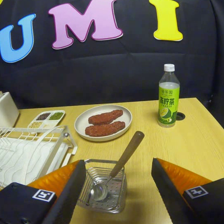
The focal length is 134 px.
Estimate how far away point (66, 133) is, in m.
0.322
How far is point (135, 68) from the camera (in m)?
0.614
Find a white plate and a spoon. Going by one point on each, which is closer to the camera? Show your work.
White plate: at (82, 122), depth: about 48.0 cm
Spoon: at (115, 168), depth: about 18.8 cm
Depths: 18.8 < 48.0
Answer: spoon
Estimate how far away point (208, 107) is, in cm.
75.6
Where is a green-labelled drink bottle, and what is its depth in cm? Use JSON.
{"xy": [168, 97], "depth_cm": 35.7}
